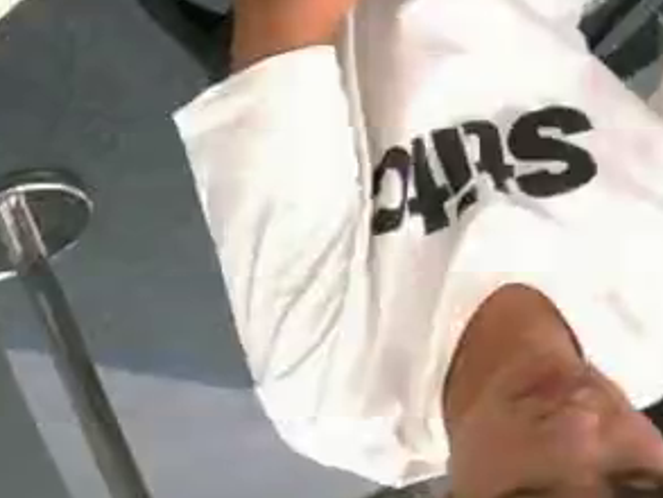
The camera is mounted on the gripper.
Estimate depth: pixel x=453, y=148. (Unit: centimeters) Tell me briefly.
Pixel x=453, y=148 is at a depth of 81.5 centimeters.
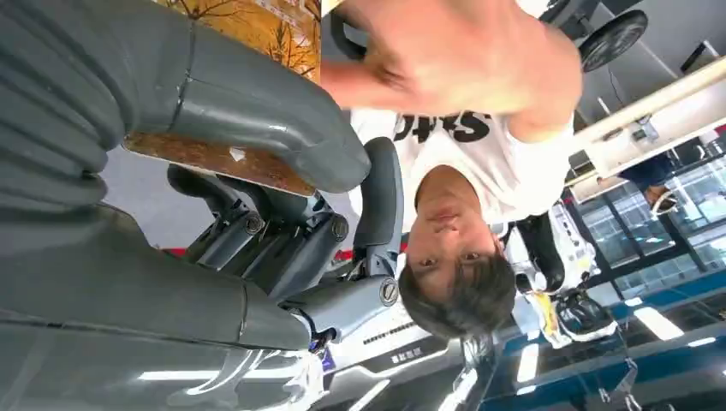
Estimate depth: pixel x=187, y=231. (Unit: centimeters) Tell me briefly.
Pixel x=187, y=231 is at a depth of 282.1 centimeters.
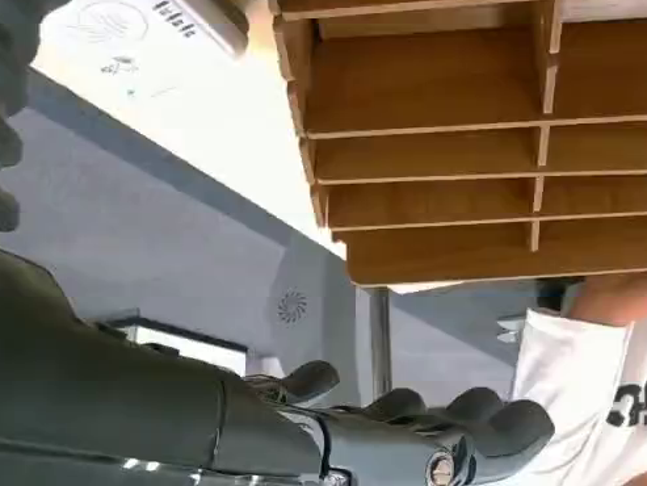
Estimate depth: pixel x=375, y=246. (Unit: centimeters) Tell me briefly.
Pixel x=375, y=246 is at a depth of 29.6 centimeters.
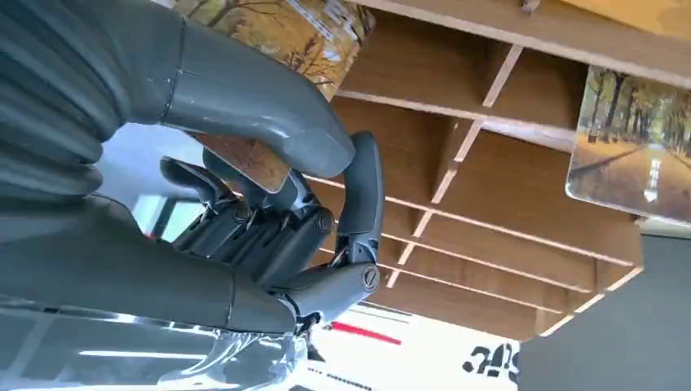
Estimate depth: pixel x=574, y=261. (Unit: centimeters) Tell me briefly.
Pixel x=574, y=261 is at a depth of 19.1 centimeters.
